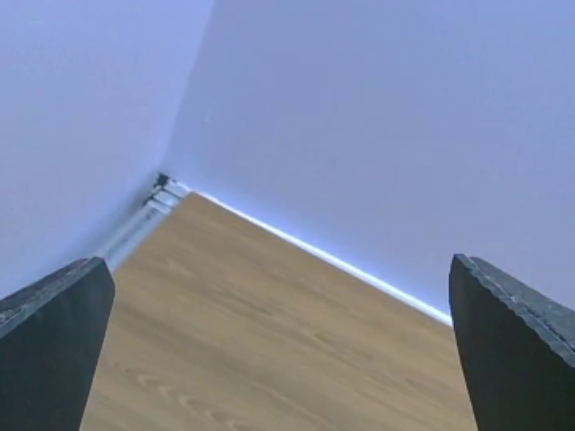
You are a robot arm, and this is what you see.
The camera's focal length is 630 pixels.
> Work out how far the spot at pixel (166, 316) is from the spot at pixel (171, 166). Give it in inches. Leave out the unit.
11
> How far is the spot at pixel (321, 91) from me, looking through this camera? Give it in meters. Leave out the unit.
0.77
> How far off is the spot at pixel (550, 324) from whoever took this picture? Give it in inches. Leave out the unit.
4
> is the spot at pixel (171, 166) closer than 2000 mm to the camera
Yes.
